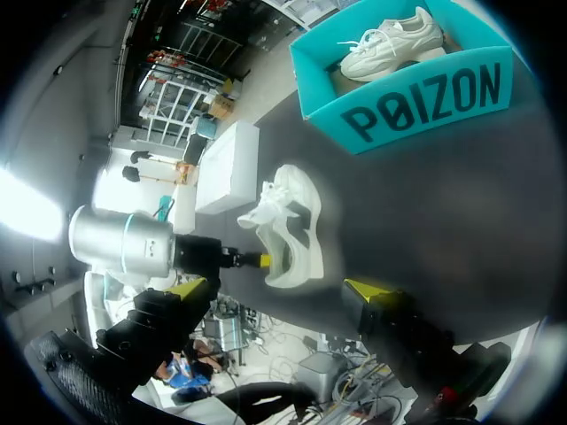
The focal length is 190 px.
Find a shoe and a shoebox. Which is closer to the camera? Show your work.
Shoe: pixel (297, 221), depth: about 38.9 cm
Shoebox: pixel (417, 97), depth: about 17.1 cm
Comparison: 17.1 < 38.9
Closer to the camera: shoebox
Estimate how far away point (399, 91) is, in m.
0.173
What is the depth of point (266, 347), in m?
1.580
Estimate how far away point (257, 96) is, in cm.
234.2
